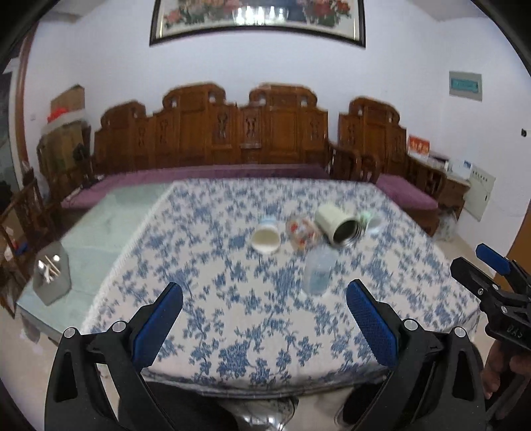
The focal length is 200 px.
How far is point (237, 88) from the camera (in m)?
1.308
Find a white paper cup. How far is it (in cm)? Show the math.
Pixel: (266, 235)
Opposite edges: (252, 235), (280, 235)
Size in pixels = 280 - 252 = 28 px
True size ≈ 6.6 cm
Distance from the camera = focal length · true size / size in pixels = 200 · 6.6 / 28 = 47.1 cm
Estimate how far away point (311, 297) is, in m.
0.384
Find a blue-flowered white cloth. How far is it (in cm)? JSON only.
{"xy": [248, 334], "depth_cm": 31.1}
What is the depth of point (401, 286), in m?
0.392
